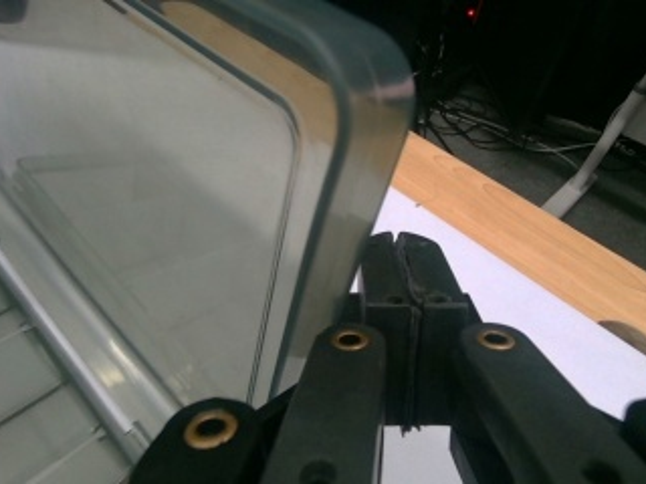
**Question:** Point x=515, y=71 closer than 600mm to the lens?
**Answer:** no

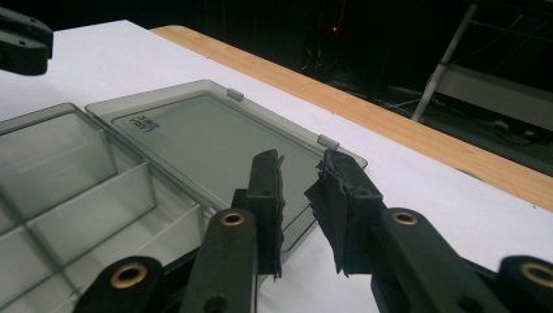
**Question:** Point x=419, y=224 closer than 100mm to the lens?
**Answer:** yes

